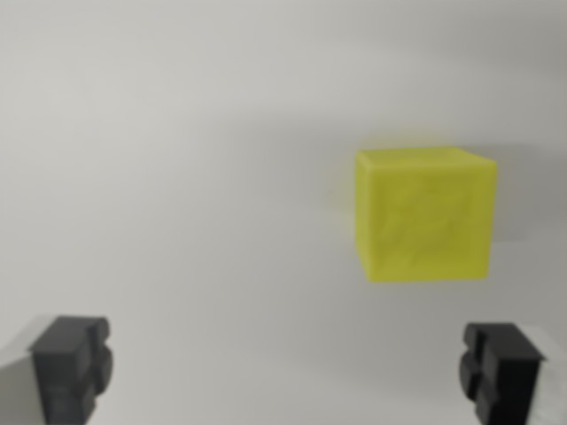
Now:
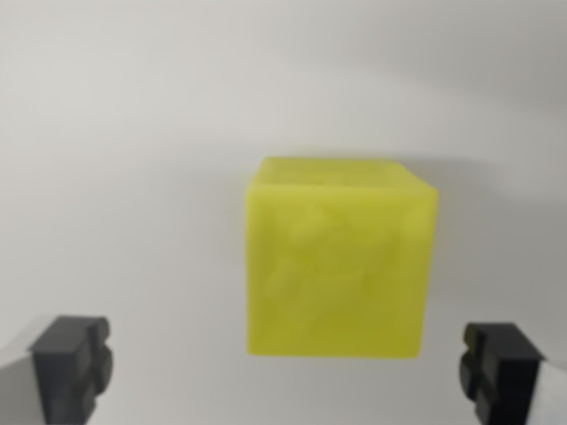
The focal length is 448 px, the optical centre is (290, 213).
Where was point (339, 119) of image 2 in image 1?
[411, 119]
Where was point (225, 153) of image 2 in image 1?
[327, 148]
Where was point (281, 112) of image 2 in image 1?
[368, 116]
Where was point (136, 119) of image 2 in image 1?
[264, 128]
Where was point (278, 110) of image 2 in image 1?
[366, 114]
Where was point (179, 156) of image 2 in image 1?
[294, 152]
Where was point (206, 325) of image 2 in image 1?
[313, 279]
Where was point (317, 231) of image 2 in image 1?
[414, 194]
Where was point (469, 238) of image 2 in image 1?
[510, 201]
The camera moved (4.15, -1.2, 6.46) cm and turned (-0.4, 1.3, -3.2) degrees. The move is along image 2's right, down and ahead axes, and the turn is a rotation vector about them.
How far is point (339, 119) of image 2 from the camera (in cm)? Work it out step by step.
Same point in image 1: (411, 119)
Lens distortion: small
Without the rotation = (411, 119) rotated by (0.4, -1.3, 3.2) degrees = (405, 123)
Parallax in x = 405 - 339 = 66 px
Pixels from centre = 405 - 290 = 115 px
Depth = (focal length * move right - pixels from centre * move ahead) / parallax = (448 * 4.15 - 115 * 6.46) / 66 = (1859.2 - 742.9) / 66 = 1116.3 / 66 = 16.9 cm
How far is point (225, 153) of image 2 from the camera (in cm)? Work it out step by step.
Same point in image 1: (327, 148)
Lens distortion: small
Without the rotation = (327, 148) rotated by (0.4, -1.3, 3.2) degrees = (320, 147)
Parallax in x = 320 - 225 = 95 px
Pixels from centre = 320 - 290 = 30 px
Depth = (focal length * move right - pixels from centre * move ahead) / parallax = (448 * 4.15 - 30 * 6.46) / 95 = (1859.2 - 193.8) / 95 = 1665.4 / 95 = 17.5 cm
